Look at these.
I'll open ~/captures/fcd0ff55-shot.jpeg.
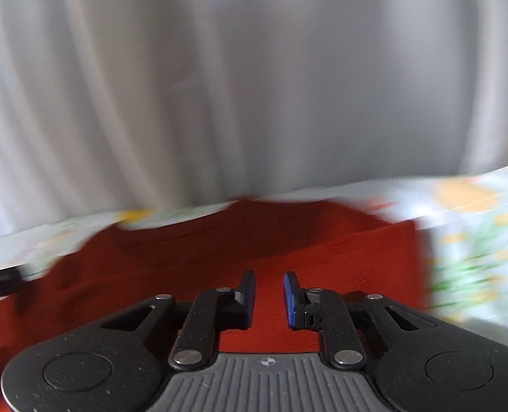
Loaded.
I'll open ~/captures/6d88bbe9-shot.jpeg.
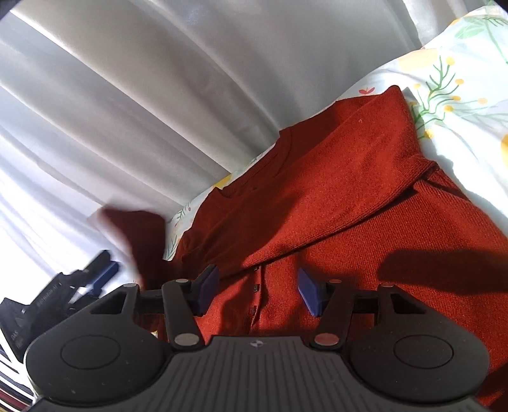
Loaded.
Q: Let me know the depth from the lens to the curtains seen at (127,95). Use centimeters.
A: 35.3 cm.
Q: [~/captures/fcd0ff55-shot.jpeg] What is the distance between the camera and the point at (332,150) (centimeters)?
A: 34.3 cm.
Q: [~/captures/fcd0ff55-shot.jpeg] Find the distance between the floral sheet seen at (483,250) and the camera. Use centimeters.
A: 17.8 cm.
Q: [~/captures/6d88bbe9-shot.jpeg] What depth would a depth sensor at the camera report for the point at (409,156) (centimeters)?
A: 17.0 cm.
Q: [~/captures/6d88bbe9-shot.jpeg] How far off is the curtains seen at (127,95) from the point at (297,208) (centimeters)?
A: 36.6 cm.
